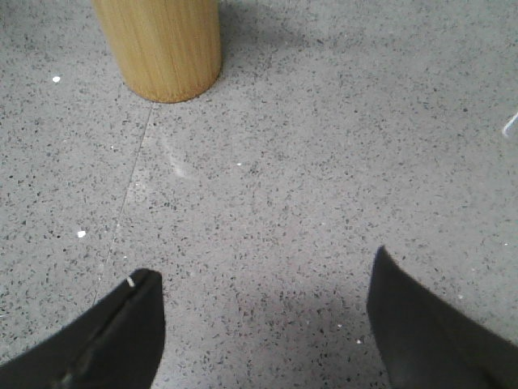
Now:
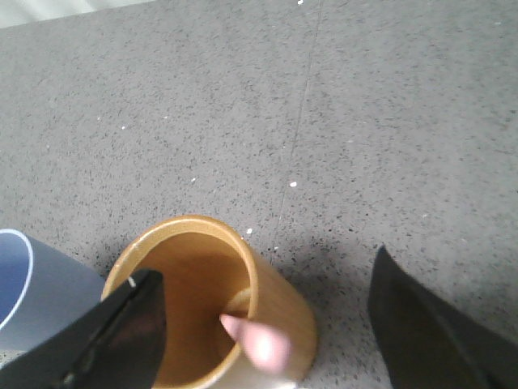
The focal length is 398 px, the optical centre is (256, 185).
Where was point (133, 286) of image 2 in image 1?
on the gripper
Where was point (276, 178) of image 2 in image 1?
out of view
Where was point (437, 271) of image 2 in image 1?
[317, 21]
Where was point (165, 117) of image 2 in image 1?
out of view
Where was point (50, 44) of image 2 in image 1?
out of view
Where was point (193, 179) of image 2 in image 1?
out of view
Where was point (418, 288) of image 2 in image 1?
on the gripper
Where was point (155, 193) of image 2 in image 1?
out of view
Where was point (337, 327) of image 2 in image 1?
[238, 55]
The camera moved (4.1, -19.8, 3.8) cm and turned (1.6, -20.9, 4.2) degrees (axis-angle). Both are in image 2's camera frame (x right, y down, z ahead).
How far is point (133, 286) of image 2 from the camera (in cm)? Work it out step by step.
Match in image 1: it moves with the camera, so can't triangulate
Estimated depth ≈ 9.9 cm
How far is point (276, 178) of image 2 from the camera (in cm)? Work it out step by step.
Match in image 1: out of view, so can't triangulate
Estimated depth ≈ 35.1 cm
